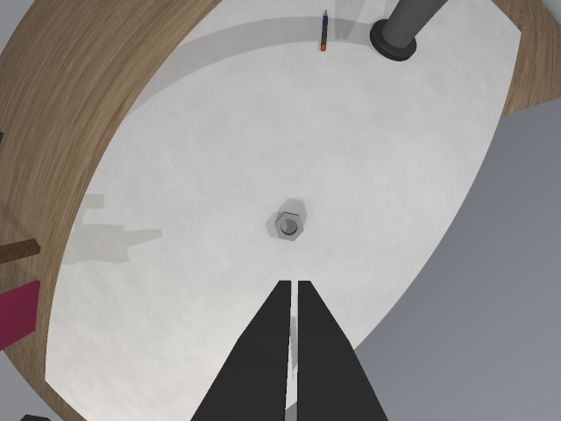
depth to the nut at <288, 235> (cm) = 35.5
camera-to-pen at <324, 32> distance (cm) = 34.0
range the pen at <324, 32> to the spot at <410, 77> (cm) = 17.3
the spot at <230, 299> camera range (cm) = 38.6
